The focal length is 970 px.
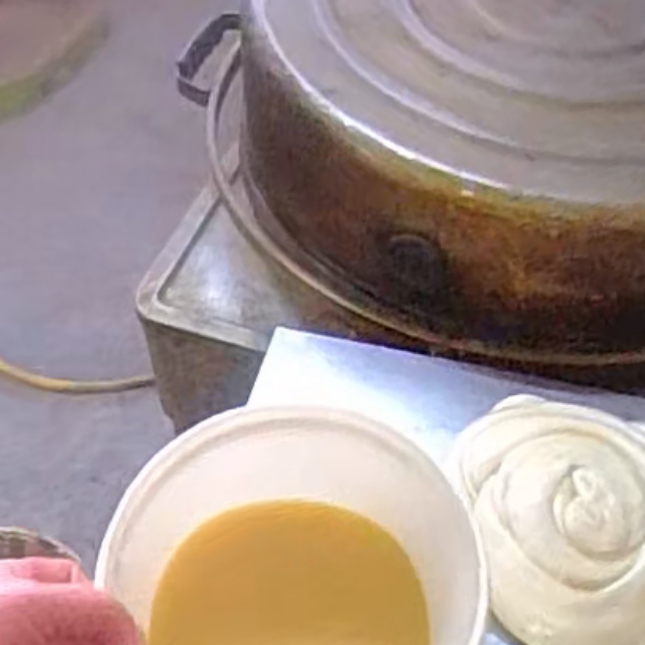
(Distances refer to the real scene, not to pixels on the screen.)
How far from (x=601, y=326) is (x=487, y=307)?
9.4cm

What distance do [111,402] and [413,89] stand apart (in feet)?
3.687

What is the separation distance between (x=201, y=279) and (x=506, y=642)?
0.513 metres

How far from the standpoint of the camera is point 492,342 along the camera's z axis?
79.7cm

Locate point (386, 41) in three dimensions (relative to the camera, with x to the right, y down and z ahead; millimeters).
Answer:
(57, -246, 854)

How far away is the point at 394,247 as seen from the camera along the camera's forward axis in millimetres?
804

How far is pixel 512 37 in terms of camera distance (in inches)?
33.48

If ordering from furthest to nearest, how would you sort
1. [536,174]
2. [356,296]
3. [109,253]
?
[109,253], [356,296], [536,174]

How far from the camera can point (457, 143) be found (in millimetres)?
766

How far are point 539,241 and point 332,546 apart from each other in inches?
11.40

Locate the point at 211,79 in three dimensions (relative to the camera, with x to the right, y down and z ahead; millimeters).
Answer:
(-129, -284, 1153)

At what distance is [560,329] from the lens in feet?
2.553

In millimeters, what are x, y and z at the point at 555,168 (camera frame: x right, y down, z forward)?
(182, -120, 751)

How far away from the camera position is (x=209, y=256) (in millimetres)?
1009

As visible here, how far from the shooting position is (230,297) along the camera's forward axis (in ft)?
3.206

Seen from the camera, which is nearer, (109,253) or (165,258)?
(165,258)

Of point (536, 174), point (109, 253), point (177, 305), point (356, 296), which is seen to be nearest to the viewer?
point (536, 174)

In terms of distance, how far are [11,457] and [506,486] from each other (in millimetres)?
1229

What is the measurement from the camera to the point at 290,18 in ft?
2.875

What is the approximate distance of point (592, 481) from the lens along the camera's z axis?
0.643 m

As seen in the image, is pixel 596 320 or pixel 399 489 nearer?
pixel 399 489

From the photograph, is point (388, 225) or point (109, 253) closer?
point (388, 225)

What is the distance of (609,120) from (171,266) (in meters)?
0.456
